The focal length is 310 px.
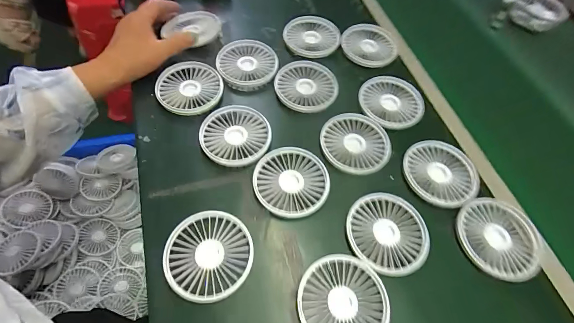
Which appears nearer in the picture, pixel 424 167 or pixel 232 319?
pixel 232 319

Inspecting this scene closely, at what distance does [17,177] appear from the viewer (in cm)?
37.6

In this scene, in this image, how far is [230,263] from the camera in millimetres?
320

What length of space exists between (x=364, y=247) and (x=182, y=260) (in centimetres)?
19.4

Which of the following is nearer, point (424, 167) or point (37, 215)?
point (424, 167)

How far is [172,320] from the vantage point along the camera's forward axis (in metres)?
0.303

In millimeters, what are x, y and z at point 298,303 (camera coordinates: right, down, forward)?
(11, 140, 303)

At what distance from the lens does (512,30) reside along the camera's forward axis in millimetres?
597

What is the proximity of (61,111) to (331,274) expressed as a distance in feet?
1.224

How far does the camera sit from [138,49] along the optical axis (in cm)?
41.9

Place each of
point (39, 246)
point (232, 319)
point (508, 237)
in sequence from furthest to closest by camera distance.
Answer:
1. point (39, 246)
2. point (508, 237)
3. point (232, 319)

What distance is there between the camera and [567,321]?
0.323 metres

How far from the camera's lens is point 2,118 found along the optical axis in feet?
1.094

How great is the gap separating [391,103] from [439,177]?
12.4cm

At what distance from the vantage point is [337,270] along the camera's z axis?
0.323m

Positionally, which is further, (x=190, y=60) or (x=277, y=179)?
(x=190, y=60)

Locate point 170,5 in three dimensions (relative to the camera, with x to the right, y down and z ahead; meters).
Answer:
(-0.174, -0.235, 0.461)

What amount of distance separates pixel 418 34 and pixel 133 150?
0.820 metres

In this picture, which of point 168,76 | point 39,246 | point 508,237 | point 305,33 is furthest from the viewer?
point 39,246

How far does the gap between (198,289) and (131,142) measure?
58.1 centimetres

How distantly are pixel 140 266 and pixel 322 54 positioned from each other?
0.613 metres

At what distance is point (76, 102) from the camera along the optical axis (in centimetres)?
38.1

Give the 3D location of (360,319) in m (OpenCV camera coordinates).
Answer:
(0.072, 0.155, 0.301)
